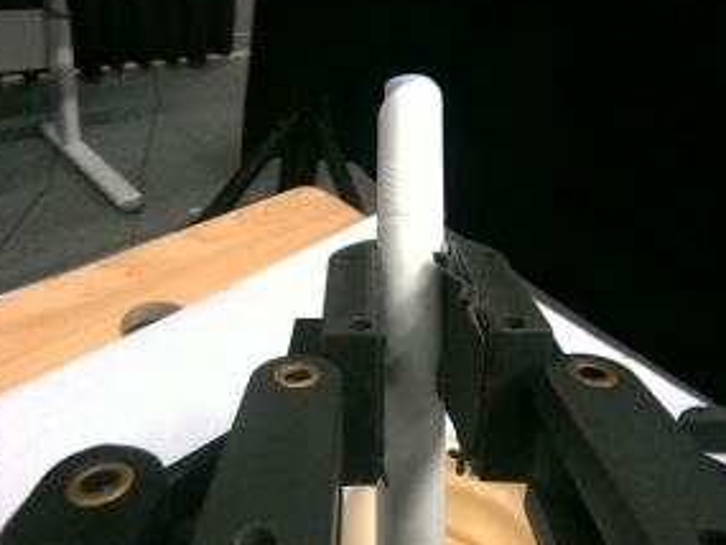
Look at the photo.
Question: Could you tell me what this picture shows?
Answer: Dark gripper jaws close around a white cylindrical object above a table with a white surface and a wooden part, with a dark backdrop and grey floor behind.

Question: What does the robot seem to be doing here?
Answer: The gripper seems to be holding a white, rod-shaped object upright between its jaws.

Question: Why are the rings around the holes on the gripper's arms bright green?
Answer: They aren't green; they're brass-coloured.

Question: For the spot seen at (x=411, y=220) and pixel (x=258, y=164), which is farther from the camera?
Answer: pixel (x=258, y=164)

